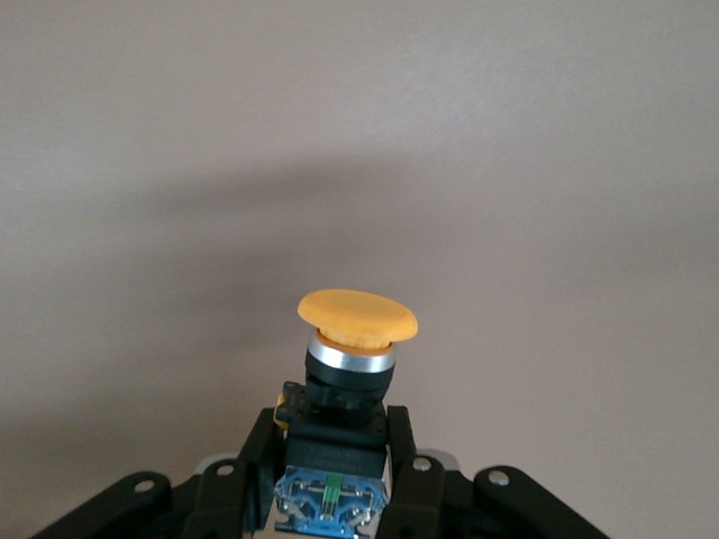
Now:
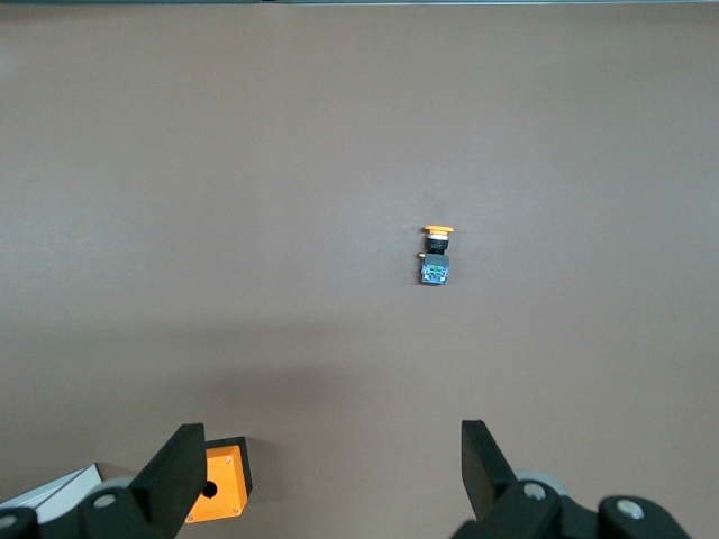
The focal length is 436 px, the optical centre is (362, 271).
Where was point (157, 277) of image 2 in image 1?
[21, 304]
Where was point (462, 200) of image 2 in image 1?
[502, 107]
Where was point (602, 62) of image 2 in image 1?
out of view
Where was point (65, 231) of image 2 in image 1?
out of view
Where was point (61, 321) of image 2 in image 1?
out of view
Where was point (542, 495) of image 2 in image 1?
on the gripper
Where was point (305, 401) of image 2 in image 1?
hidden
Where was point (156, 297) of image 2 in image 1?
[30, 332]
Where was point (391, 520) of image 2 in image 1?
out of view
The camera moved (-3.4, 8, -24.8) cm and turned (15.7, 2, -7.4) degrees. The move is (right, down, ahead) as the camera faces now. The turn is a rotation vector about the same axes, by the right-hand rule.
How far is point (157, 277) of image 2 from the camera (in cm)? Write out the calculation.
Same point in image 1: (21, 304)
Lens distortion: small
Corrected for the turn = (21, 304) rotated by (-15.7, -2, 7.4) degrees = (-31, 382)
Shift in x = -31 − 157 = -188 px
Pixels from centre = -31 − 362 = -393 px
Depth = (focal length × move right − pixels from centre × move ahead) ÷ shift = (436 × (-3.4) − (-393) × (-24.8)) ÷ (-188) = (-1482.4 − 9746.4) ÷ (-188) = -11228.8 ÷ (-188) = 59.7 cm
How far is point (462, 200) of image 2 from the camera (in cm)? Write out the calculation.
Same point in image 1: (502, 107)
Lens distortion: small
Corrected for the turn = (502, 107) rotated by (-15.7, -2, 7.4) degrees = (489, 251)
Shift in y = 251 − 200 = 51 px
Pixels from centre = 251 − 271 = -20 px
Depth = (focal length × move down − pixels from centre × move ahead) ÷ shift = (436 × 8 − (-20) × (-24.8)) ÷ 51 = (3488 − 496) ÷ 51 = 2992 ÷ 51 = 58.7 cm
